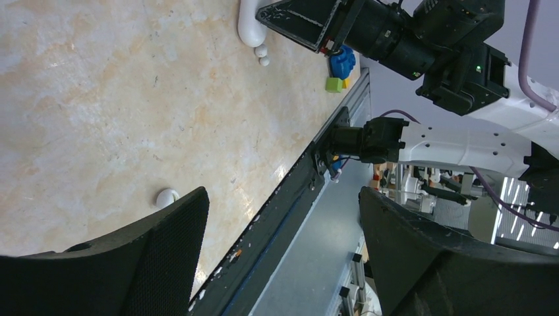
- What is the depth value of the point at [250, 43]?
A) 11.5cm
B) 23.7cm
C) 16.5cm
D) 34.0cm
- D)
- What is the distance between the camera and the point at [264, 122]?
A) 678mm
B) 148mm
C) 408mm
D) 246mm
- C)
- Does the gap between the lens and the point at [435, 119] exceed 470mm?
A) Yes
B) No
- A)
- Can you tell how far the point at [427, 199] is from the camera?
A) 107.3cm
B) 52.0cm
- A)
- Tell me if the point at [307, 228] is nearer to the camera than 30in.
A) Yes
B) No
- A)
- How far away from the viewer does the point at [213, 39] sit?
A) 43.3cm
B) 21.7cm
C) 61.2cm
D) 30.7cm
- D)
